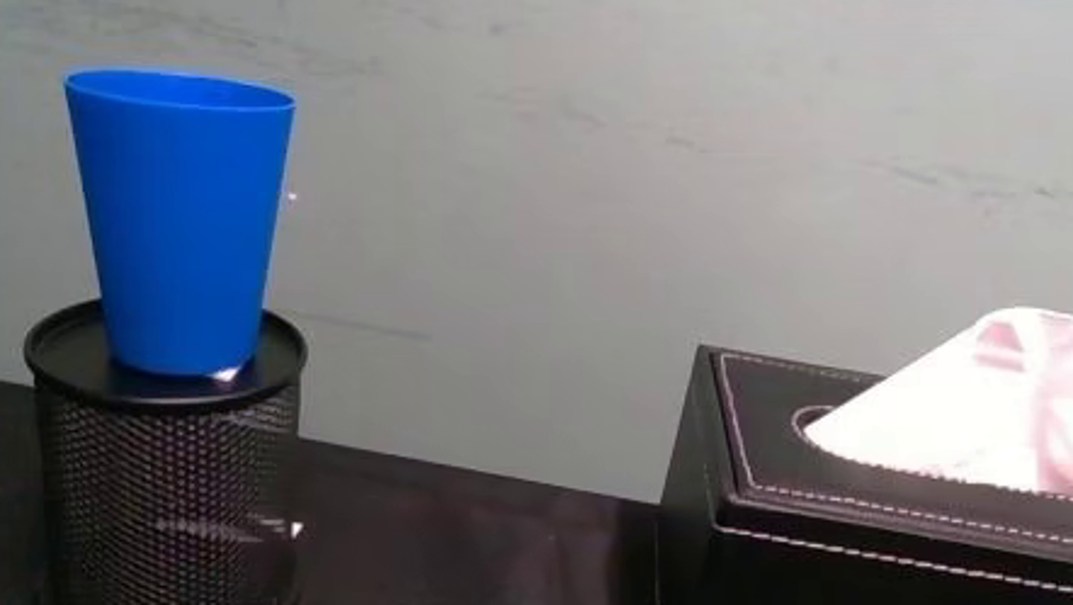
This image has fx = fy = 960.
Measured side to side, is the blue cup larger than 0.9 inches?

yes

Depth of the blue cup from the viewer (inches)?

roughly 10.0 inches

